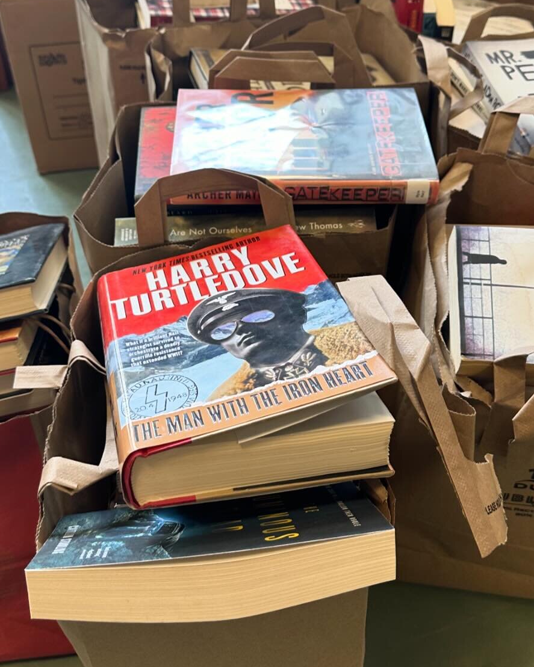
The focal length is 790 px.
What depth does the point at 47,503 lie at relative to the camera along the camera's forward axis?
77 cm

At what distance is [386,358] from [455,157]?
1.29 feet

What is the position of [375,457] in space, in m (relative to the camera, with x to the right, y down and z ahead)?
(0.10, 0.12, 0.76)

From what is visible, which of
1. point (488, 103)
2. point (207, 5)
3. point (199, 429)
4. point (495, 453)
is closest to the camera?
point (199, 429)

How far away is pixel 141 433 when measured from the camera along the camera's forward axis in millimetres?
688

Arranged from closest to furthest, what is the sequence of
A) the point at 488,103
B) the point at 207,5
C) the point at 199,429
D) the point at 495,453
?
the point at 199,429, the point at 495,453, the point at 488,103, the point at 207,5

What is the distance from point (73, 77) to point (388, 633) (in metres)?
1.49

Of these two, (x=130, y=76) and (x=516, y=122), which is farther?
(x=130, y=76)

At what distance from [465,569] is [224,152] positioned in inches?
27.9

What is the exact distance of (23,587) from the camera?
1.13 m

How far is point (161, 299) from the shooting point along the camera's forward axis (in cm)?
85

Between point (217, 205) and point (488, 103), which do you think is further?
point (488, 103)

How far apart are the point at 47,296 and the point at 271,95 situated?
0.44 metres

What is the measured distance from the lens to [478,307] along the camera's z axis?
0.96 m

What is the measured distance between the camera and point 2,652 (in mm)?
1206

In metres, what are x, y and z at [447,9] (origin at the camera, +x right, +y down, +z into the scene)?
(0.34, -0.61, 1.44)

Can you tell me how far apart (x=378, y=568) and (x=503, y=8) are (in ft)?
3.55

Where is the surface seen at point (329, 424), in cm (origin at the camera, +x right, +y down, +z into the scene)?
(6, 8, 73)

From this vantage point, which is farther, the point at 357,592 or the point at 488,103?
the point at 488,103

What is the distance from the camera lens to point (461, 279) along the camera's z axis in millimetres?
989

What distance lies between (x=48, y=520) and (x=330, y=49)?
93 centimetres

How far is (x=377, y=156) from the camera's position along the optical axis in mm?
1028

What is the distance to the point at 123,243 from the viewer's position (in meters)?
1.02
